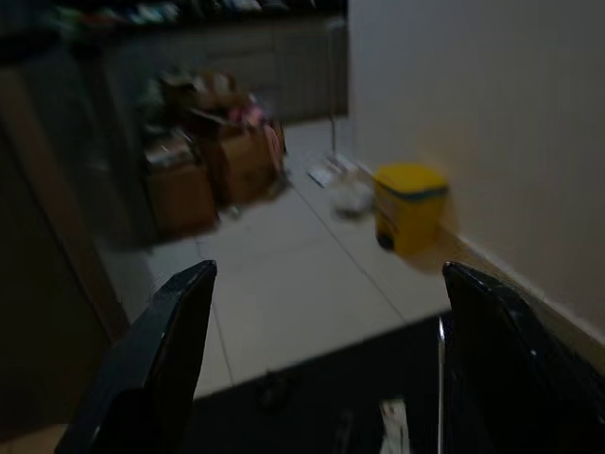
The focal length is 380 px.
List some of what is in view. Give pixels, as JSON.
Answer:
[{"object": "yellow bin", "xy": [409, 204]}]

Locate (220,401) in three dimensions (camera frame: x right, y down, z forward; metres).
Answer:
(-0.185, 0.384, 0.824)

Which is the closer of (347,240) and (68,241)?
(68,241)

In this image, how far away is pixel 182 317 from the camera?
0.264 feet

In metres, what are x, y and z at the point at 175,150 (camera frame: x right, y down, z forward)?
(-0.448, -0.267, 1.294)

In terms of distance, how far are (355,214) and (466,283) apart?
1340mm

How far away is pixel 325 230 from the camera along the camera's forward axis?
1351 millimetres

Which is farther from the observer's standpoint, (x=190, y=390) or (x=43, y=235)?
(x=43, y=235)

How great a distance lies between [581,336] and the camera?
2.799ft

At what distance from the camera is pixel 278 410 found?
2.610 feet

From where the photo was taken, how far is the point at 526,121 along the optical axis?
0.85m

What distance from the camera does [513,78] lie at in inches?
33.36

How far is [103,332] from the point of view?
736mm

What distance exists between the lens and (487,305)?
0.276ft

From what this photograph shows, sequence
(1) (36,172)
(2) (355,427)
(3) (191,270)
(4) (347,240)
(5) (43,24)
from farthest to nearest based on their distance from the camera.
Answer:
(4) (347,240) → (5) (43,24) → (2) (355,427) → (1) (36,172) → (3) (191,270)

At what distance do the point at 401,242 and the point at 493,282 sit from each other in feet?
3.66

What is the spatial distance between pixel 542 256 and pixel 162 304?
102.4cm

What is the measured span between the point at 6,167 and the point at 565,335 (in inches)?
45.68
